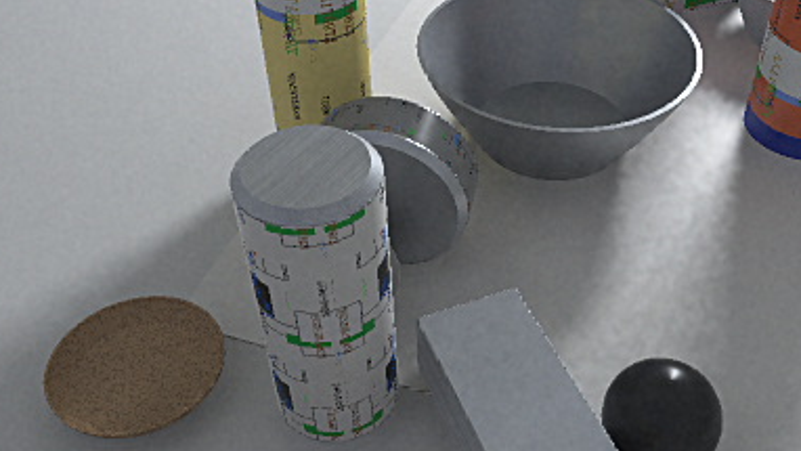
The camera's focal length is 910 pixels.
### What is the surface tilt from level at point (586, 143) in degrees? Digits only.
64

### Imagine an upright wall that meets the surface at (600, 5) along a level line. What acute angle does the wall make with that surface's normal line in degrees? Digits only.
64

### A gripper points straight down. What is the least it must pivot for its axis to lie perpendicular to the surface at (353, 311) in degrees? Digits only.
90

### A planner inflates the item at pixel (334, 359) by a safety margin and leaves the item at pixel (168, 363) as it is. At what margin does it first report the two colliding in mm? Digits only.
25

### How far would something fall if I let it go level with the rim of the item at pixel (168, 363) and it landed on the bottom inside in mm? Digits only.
10

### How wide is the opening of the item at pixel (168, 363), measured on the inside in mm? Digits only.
75

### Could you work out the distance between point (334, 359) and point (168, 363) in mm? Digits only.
109

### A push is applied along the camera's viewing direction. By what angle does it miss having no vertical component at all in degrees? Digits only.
44

